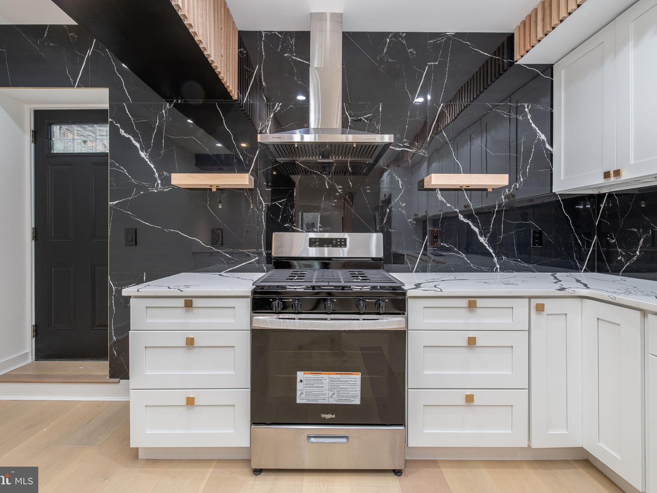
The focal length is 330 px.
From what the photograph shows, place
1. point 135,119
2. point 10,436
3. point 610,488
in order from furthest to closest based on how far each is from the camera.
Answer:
point 135,119, point 10,436, point 610,488

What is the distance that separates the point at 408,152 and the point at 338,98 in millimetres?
581

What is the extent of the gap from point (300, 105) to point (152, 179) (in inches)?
44.1

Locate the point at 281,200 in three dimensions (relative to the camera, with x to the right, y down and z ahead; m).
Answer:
(-0.32, -0.31, 2.25)

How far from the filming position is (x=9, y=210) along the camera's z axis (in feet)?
7.89

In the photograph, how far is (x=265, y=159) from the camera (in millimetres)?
2251

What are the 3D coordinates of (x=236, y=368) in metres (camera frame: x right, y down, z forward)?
(-0.44, 0.59, 1.60)

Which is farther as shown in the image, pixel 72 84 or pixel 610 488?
pixel 72 84

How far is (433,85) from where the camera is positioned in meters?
2.25

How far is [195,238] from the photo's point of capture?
90.0 inches

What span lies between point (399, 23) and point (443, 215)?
127 centimetres

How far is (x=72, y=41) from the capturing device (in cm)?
226

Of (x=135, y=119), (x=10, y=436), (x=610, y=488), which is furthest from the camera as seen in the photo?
(x=135, y=119)

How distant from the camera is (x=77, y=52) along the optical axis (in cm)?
226

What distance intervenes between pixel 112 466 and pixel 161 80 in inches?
83.6

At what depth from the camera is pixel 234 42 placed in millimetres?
2099

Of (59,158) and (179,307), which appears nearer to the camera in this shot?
(179,307)

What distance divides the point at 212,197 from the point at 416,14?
1.74 m

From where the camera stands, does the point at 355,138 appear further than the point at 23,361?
No

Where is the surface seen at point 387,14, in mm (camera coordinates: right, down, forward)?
(366, -1429, 2066)

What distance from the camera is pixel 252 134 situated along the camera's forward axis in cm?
226

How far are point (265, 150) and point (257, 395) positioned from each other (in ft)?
4.96

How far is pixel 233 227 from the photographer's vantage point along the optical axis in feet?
7.47
